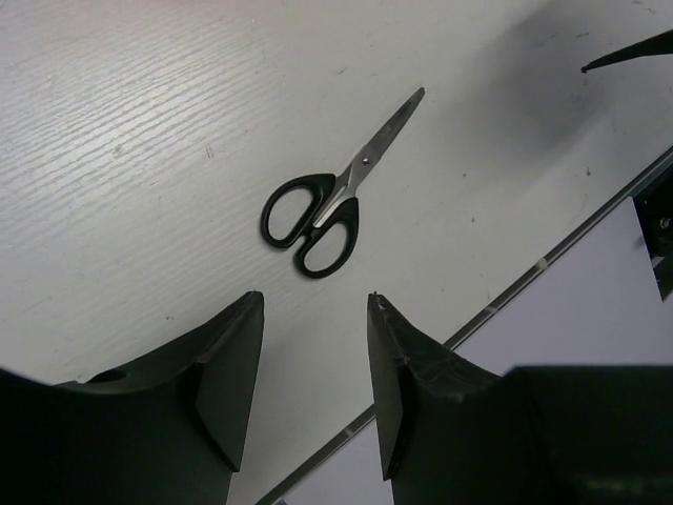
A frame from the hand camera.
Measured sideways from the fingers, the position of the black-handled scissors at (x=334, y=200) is 0.009 m to the right.
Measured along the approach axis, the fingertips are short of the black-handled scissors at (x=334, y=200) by 0.119 m.
